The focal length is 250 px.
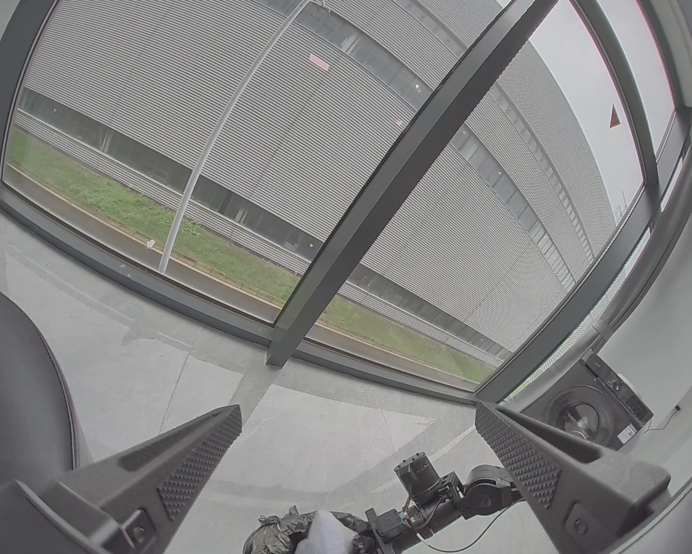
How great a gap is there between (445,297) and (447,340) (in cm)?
29.2

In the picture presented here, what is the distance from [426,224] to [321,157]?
0.427 m

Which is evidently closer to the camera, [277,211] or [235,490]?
[235,490]

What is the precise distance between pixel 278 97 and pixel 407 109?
0.378m

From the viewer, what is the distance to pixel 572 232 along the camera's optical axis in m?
0.962

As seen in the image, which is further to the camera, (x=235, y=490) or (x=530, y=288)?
(x=530, y=288)

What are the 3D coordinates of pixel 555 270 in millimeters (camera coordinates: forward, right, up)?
(1068, 1099, 37)

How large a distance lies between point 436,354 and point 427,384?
0.578 ft

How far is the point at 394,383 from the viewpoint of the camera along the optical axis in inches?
44.38

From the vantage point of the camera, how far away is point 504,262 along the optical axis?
3.266ft

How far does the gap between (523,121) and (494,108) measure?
0.473 ft

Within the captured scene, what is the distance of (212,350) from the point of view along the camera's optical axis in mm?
741

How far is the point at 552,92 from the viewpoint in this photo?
24.81 inches

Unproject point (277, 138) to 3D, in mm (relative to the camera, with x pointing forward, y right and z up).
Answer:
(653, -199, 396)

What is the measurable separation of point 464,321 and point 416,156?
84.9 centimetres

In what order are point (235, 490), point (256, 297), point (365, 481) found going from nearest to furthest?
point (235, 490) → point (365, 481) → point (256, 297)

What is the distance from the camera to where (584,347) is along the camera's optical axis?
1124 mm

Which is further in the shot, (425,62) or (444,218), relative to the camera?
(444,218)

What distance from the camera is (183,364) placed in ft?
2.085

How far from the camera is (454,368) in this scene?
1.340m

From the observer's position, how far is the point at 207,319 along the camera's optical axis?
810mm

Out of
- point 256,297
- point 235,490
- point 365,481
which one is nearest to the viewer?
point 235,490

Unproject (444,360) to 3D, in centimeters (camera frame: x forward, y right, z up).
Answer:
(127.6, 54.0, -45.8)
